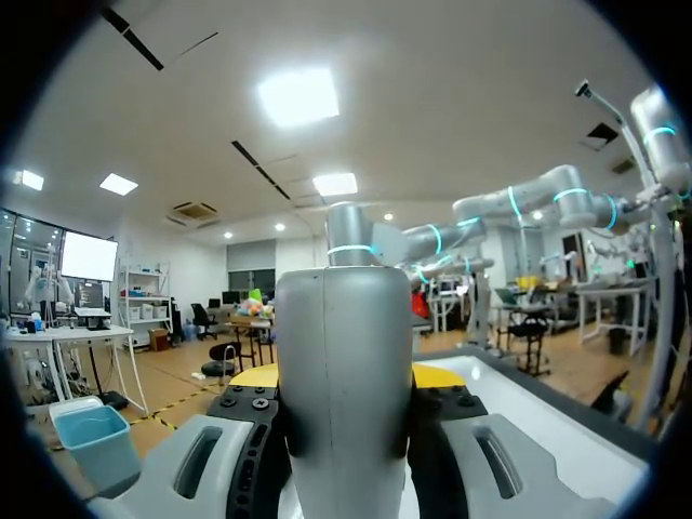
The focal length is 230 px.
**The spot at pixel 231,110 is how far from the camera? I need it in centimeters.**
about 150.3cm

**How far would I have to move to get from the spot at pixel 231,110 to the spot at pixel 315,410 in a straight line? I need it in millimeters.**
about 2314mm

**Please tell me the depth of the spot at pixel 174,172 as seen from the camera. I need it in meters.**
about 2.133m

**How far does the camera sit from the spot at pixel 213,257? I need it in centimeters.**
about 533.0cm

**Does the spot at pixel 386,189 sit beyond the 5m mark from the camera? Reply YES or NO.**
NO

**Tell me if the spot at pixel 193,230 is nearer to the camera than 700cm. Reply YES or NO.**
YES

